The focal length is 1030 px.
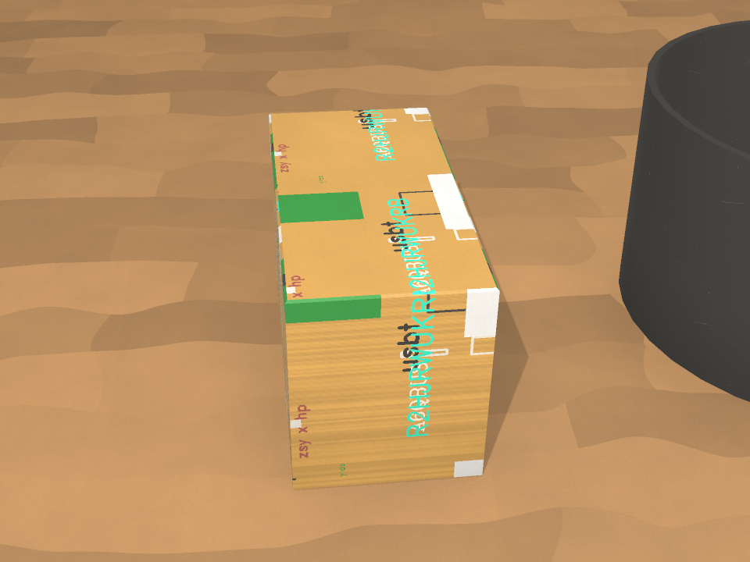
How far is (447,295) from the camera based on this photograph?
1.009ft

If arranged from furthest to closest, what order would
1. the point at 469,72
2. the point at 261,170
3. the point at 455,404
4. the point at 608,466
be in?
the point at 469,72, the point at 261,170, the point at 608,466, the point at 455,404

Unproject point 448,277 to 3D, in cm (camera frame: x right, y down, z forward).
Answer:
(2.2, -0.1, 31.3)

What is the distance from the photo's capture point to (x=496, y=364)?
403mm

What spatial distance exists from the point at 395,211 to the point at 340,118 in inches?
3.03

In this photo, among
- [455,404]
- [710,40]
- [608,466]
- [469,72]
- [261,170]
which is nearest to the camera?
[455,404]

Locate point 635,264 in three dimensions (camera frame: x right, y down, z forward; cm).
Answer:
(10.6, -0.7, 42.0)

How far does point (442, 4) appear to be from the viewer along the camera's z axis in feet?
2.487

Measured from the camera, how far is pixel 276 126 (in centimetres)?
40.1

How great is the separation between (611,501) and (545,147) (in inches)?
10.40

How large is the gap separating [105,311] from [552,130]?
27.8 centimetres

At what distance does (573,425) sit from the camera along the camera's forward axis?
1.226 feet

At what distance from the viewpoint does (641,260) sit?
41.2 cm

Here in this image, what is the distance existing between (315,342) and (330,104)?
1.048 ft

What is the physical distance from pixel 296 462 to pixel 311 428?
0.015 m

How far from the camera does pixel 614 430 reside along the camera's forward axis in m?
0.372

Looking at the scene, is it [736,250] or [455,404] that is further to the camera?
[736,250]

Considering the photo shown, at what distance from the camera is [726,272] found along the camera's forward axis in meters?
0.368

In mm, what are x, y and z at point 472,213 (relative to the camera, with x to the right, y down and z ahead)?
(47, -33, 501)

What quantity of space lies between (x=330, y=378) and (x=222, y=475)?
61 mm

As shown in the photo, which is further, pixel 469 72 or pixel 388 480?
pixel 469 72

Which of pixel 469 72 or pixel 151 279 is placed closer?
pixel 151 279

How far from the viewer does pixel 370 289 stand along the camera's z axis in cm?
30.7
